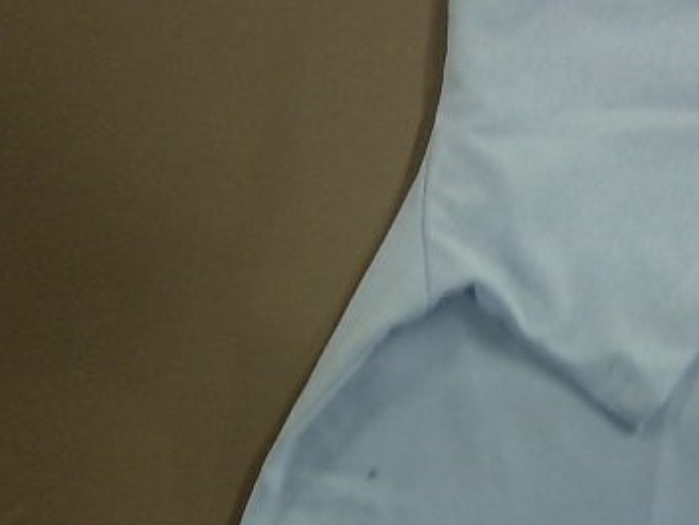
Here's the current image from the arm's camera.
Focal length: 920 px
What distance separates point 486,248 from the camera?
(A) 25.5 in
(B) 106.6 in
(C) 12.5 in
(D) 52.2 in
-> C
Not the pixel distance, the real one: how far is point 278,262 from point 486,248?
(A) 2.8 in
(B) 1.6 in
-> A
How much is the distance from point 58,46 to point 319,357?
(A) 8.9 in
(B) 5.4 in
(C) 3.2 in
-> B
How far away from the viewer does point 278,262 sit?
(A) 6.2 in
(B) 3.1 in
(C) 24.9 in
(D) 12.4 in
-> D
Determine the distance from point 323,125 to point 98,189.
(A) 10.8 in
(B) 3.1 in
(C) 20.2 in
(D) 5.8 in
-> B
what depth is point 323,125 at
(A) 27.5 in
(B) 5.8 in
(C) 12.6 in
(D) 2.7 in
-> C
